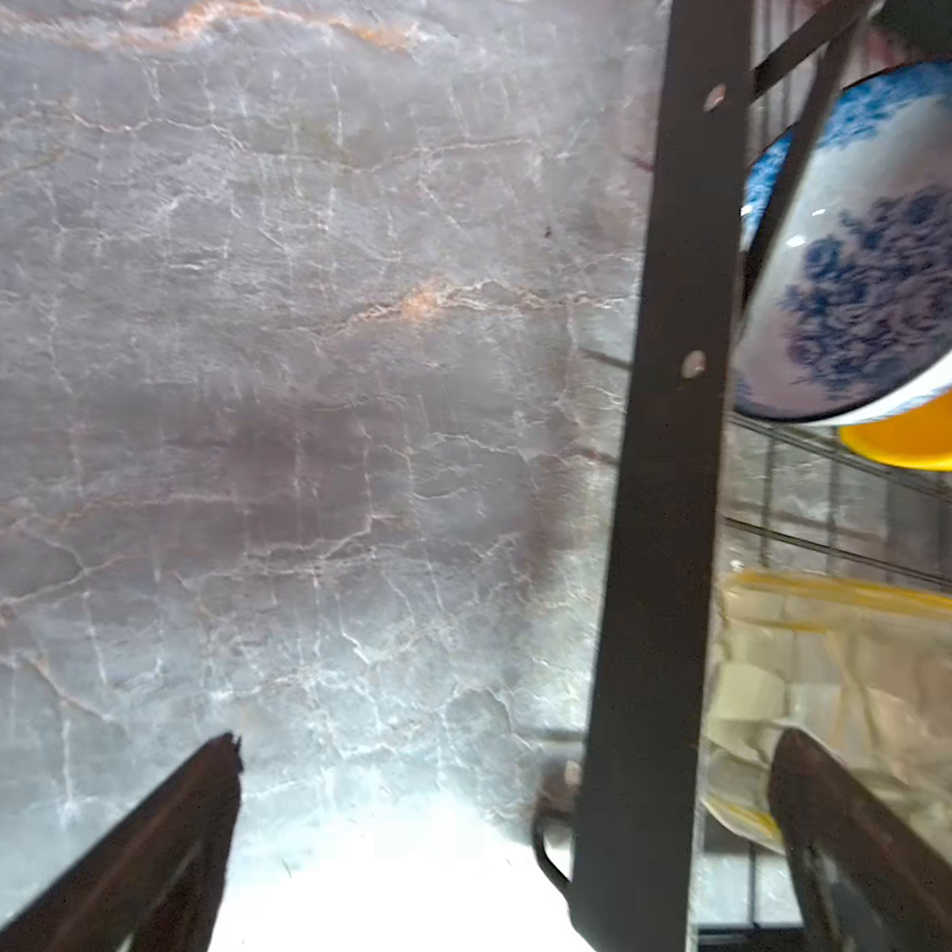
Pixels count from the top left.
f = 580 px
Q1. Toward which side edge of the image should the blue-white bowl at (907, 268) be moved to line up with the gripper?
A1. left

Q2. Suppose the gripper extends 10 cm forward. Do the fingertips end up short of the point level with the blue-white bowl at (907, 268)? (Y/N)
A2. Y

